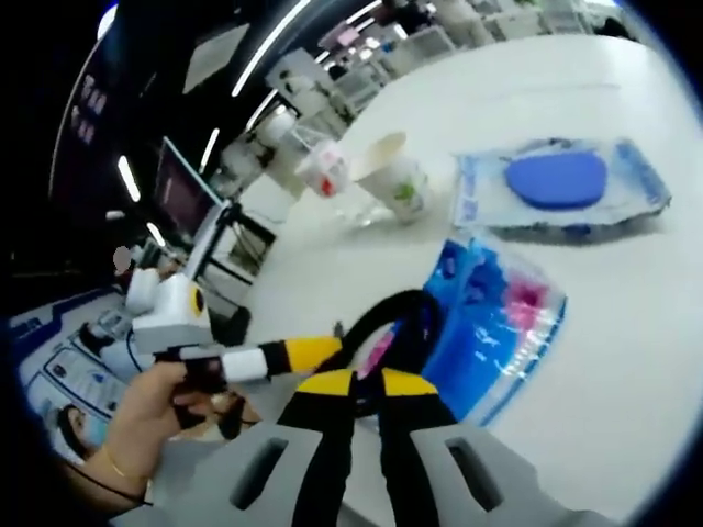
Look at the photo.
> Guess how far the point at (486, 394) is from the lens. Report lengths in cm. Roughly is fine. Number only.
11
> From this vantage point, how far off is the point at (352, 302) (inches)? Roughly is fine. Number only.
10
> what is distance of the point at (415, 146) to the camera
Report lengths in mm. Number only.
335
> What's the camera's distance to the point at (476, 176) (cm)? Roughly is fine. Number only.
20
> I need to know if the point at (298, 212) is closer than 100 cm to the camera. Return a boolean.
True
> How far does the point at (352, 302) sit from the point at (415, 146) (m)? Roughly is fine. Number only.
0.27
